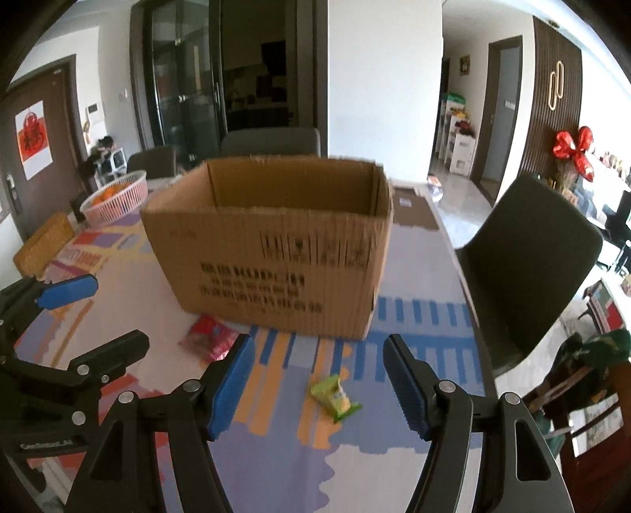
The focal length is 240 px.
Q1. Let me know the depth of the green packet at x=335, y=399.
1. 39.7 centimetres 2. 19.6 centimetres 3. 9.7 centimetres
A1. 2.

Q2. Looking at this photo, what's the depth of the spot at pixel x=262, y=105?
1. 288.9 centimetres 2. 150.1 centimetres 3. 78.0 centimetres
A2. 1.

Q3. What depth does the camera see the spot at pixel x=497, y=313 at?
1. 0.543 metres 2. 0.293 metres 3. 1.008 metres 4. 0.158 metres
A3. 1.

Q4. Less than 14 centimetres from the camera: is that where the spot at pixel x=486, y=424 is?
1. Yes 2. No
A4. 1.

